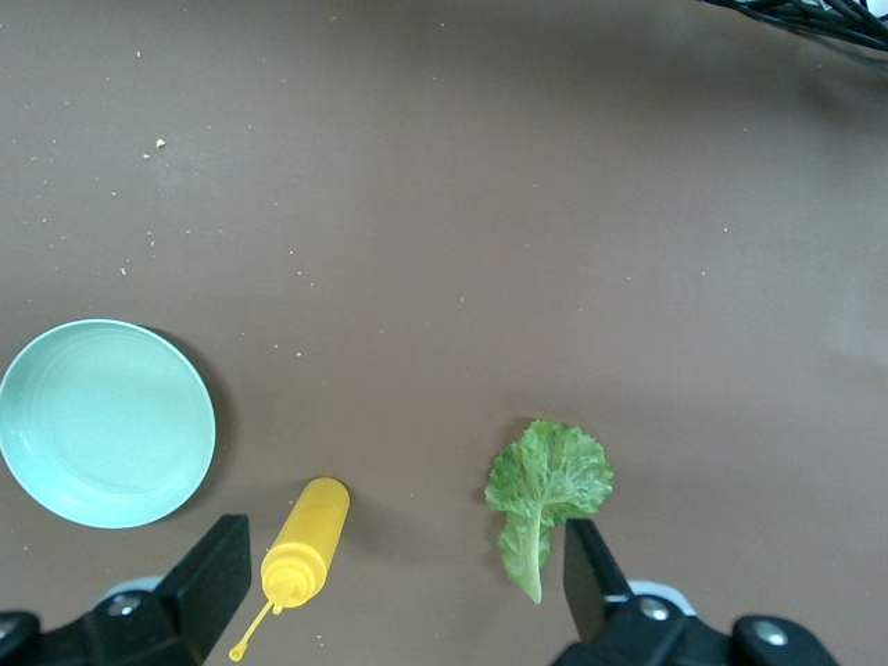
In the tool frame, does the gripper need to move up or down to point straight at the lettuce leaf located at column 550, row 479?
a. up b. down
b.

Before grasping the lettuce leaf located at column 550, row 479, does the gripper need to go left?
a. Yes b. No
b.

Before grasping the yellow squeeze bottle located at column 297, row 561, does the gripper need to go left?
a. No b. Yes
b.

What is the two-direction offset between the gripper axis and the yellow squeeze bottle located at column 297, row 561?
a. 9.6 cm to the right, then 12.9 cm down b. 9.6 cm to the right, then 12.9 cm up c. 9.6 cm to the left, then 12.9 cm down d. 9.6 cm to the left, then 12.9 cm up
c.

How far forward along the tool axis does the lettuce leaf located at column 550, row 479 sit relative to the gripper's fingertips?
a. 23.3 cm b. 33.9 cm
b.

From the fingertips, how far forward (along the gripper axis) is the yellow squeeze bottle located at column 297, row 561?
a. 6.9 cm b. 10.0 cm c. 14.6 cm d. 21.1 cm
d.

